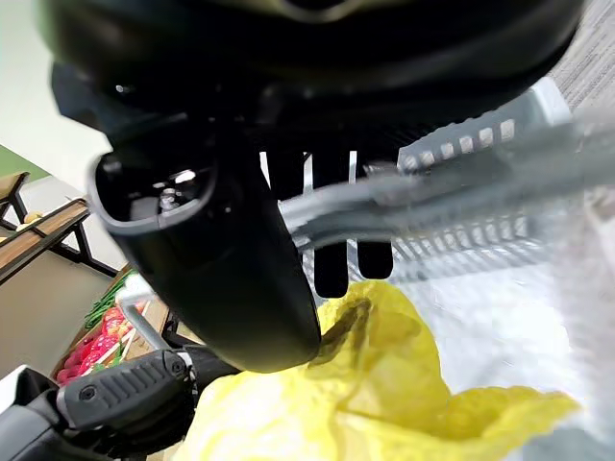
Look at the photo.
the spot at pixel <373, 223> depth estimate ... 10 cm
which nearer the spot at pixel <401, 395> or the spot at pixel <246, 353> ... the spot at pixel <246, 353>
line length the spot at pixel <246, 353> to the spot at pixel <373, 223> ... 6 cm
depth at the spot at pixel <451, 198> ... 11 cm
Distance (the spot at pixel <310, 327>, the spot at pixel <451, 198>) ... 7 cm
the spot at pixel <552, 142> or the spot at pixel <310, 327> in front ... the spot at pixel <310, 327>
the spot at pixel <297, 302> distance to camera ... 7 cm
